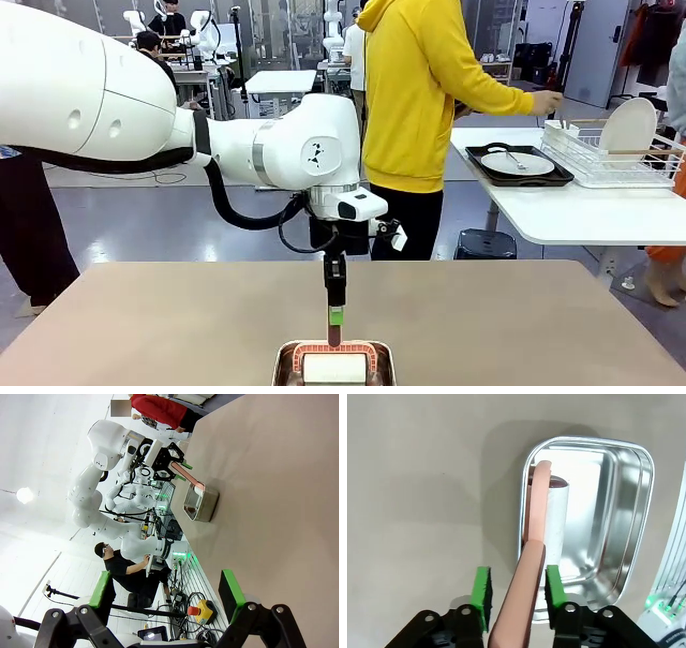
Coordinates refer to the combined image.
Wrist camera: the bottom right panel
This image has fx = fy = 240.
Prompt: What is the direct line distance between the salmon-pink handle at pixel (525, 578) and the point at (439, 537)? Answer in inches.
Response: 5.1 inches

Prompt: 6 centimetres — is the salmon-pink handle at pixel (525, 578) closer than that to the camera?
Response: No

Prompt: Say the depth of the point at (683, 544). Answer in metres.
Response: 0.535 metres

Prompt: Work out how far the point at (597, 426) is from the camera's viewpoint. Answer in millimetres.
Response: 225 millimetres

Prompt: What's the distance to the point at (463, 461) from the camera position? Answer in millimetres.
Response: 213 millimetres

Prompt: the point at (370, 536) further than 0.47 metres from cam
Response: No

